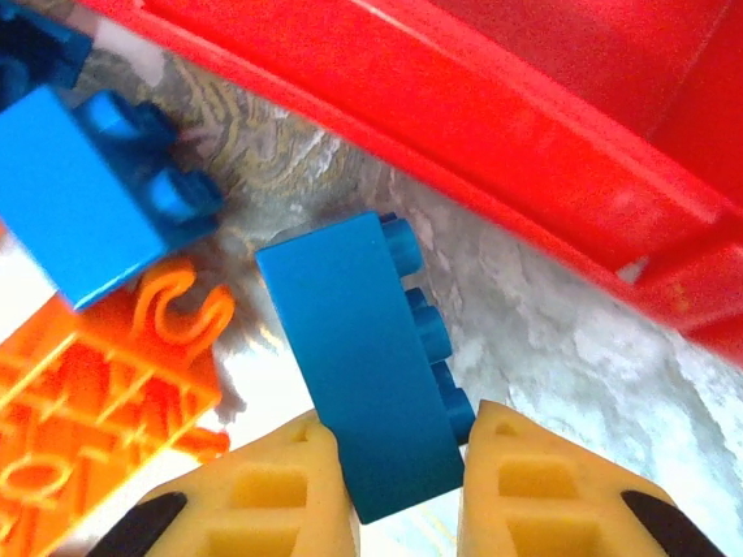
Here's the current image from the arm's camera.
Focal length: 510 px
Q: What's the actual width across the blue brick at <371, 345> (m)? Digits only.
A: 0.023
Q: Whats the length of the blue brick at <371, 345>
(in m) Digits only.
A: 0.046
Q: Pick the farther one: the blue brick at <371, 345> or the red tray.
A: red tray
